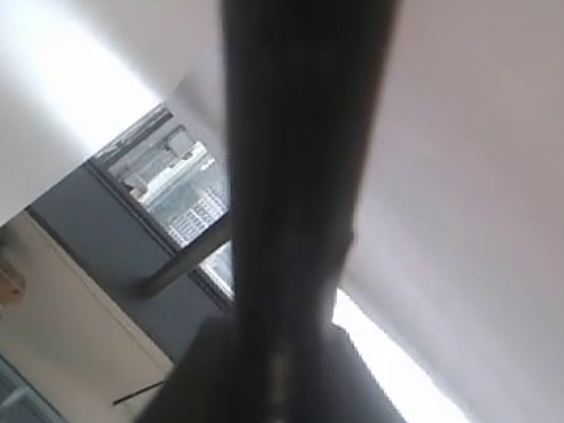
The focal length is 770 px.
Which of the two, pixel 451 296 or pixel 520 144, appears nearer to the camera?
pixel 520 144

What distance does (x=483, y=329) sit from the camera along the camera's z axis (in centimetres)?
61.8

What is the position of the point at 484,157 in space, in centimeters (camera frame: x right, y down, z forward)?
(12.1, -3.2, 46.1)

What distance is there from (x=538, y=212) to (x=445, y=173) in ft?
0.21

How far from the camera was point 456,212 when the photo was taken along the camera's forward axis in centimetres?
52.3

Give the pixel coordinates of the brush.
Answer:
(306,75)

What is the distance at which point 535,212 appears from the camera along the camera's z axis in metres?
0.47

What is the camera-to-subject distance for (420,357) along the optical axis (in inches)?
28.95

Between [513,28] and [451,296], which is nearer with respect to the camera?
[513,28]

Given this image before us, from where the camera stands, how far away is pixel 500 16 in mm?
376

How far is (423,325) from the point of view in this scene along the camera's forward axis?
683 millimetres

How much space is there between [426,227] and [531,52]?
8.15 inches

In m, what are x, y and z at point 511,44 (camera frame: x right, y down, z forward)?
(0.114, -0.083, 0.384)

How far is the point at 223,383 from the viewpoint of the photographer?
9.7cm

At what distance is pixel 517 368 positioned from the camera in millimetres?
627

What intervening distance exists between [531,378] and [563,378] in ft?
0.12

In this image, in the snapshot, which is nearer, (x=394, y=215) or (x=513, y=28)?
(x=513, y=28)

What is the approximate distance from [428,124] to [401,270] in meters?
0.19
